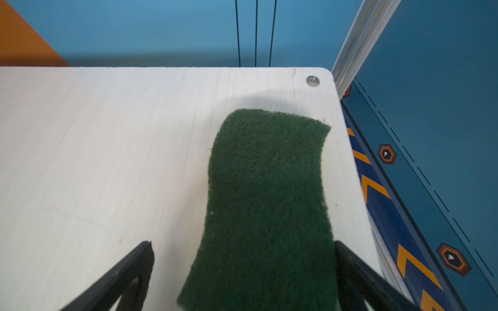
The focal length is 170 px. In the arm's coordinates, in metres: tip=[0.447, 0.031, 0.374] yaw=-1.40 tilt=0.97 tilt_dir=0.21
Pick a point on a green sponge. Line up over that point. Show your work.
Green sponge: pixel (263, 264)
Going straight down, the gripper lands at: (241, 250)
Offset right in the picture ≈ 0.011 m
Offset up in the picture ≈ -0.006 m
Picture right, in the arm's axes = (cos(yaw), sin(yaw)) = (cos(-1.40), sin(-1.40)) = (0.170, -0.985)
Picture up, in the arm's axes = (-sin(yaw), cos(yaw)) = (0.985, 0.170)
Move = offset right * picture right + offset up * picture up = 0.011 * (0.170, -0.985) + (-0.006) * (0.985, 0.170) = (-0.004, -0.012) m
Target = tip + move = (0.447, 0.031) + (-0.004, -0.012) = (0.443, 0.019) m
Length of the move = sqrt((-0.004)^2 + (-0.012)^2) = 0.013 m
Lined up already (within 0.02 m)? 0.013 < 0.02, so yes
